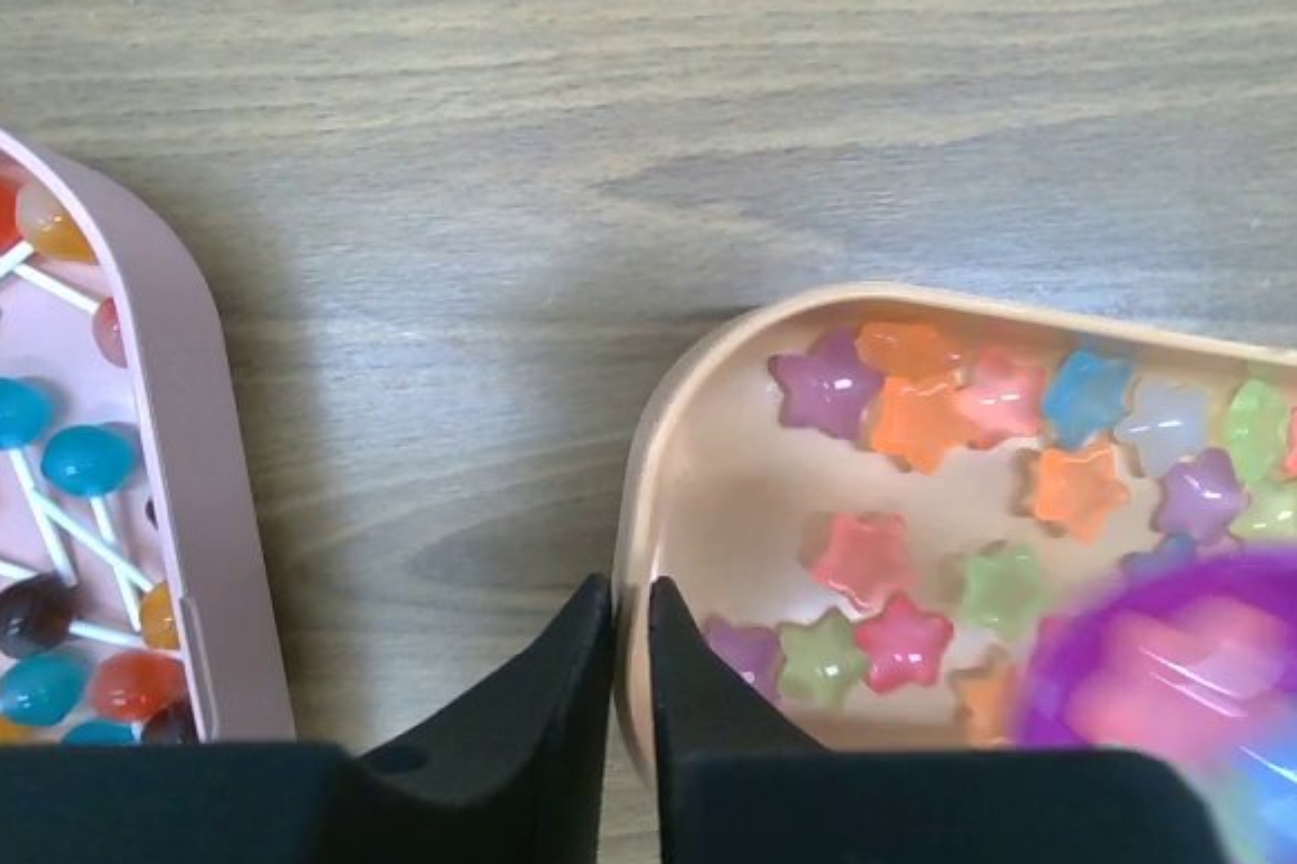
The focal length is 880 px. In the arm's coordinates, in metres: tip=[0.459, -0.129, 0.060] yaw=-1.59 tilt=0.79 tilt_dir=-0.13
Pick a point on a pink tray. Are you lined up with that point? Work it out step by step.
Pink tray: at (170, 391)
Where the gripper would land if it went straight down: (615, 554)
Gap right in the picture ≈ -0.075 m
Gap up in the picture ≈ 0.035 m
Picture right, in the arm's axes = (cos(yaw), sin(yaw)) = (cos(-1.59), sin(-1.59)) = (-0.019, -1.000)
Picture up, in the arm's axes = (-sin(yaw), cos(yaw)) = (1.000, -0.019)
Move = gap right × picture right + gap up × picture up = -0.075 × (-0.019, -1.000) + 0.035 × (1.000, -0.019) = (0.036, 0.074) m
Target = tip + move = (0.459, -0.129) + (0.036, 0.074) = (0.495, -0.055) m
Length of the move = √(0.036² + 0.074²) = 0.082 m
Lined up (within 0.02 m)? 0.082 ≥ 0.02, so no
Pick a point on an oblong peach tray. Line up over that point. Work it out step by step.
Oblong peach tray: at (726, 487)
Where the gripper would land if it went straight down: (615, 554)
Gap right in the picture ≈ 0.022 m
Gap up in the picture ≈ 0.014 m
Picture right, in the arm's axes = (cos(yaw), sin(yaw)) = (cos(-1.59), sin(-1.59)) = (-0.019, -1.000)
Picture up, in the arm's axes = (-sin(yaw), cos(yaw)) = (1.000, -0.019)
Move = gap right × picture right + gap up × picture up = 0.022 × (-0.019, -1.000) + 0.014 × (1.000, -0.019) = (0.014, -0.022) m
Target = tip + move = (0.459, -0.129) + (0.014, -0.022) = (0.473, -0.151) m
Length of the move = √(0.014² + (-0.022)²) = 0.026 m
Already lined up (within 0.02 m)? 0.026 ≥ 0.02, so no
